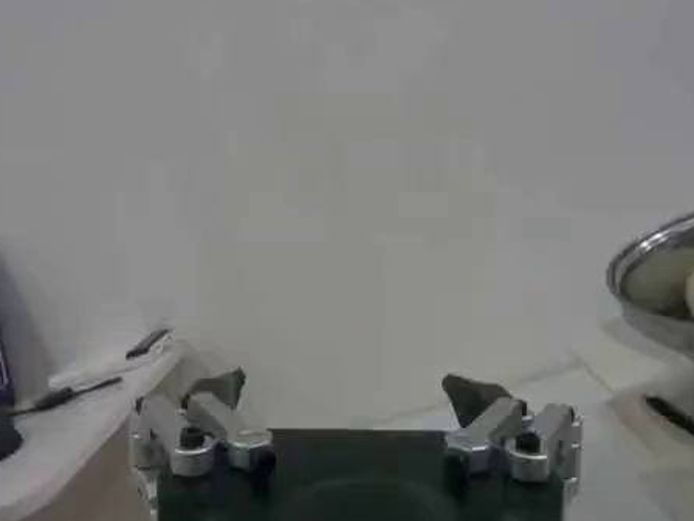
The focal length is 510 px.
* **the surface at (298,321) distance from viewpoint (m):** 0.753
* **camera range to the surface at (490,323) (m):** 0.726
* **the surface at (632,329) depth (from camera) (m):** 0.347
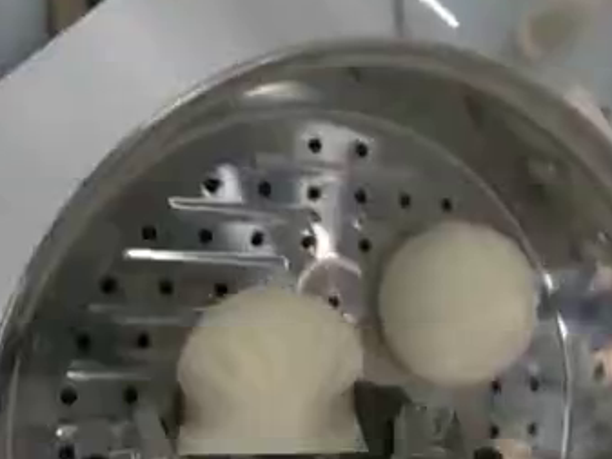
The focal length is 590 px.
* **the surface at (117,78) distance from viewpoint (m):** 0.399
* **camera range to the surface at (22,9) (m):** 0.807
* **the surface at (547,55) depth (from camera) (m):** 0.547
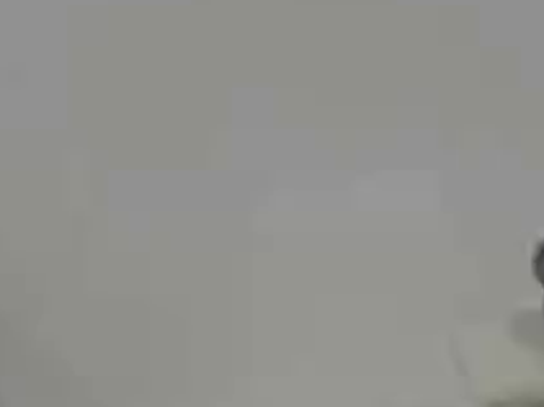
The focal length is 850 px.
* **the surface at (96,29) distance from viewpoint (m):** 0.732
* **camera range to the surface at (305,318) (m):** 0.757
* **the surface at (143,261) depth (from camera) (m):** 0.760
